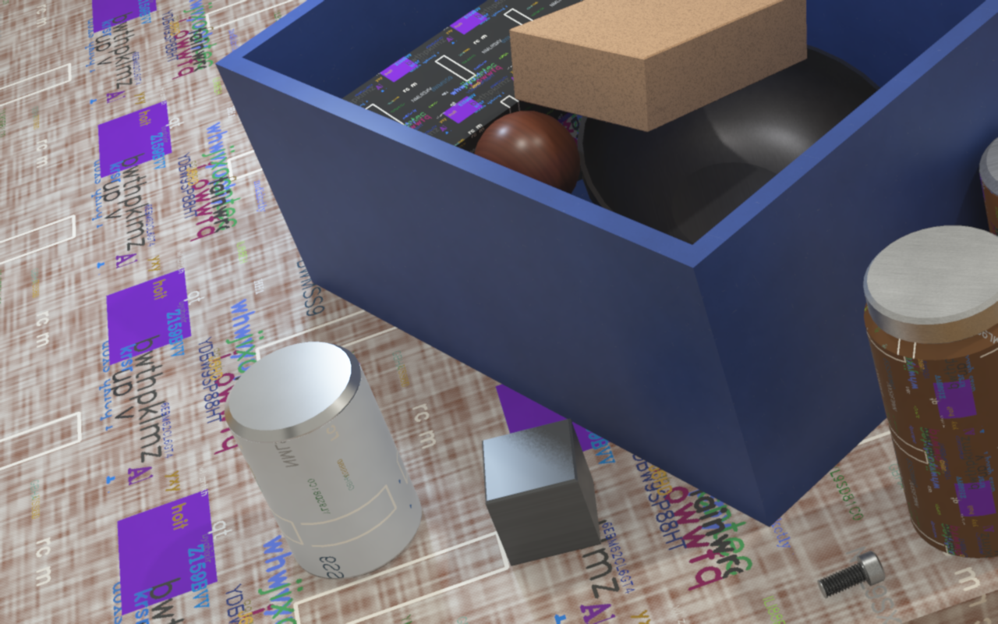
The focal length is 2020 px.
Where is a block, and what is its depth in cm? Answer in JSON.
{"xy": [540, 492], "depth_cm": 101.0}
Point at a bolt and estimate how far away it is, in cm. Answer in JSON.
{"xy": [854, 575], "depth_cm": 95.6}
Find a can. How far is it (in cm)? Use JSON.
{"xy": [324, 459], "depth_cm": 101.5}
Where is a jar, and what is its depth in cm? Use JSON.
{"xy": [941, 379], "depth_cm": 88.0}
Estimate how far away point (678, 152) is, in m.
1.21
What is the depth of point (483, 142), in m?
1.12
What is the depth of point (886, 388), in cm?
91.0
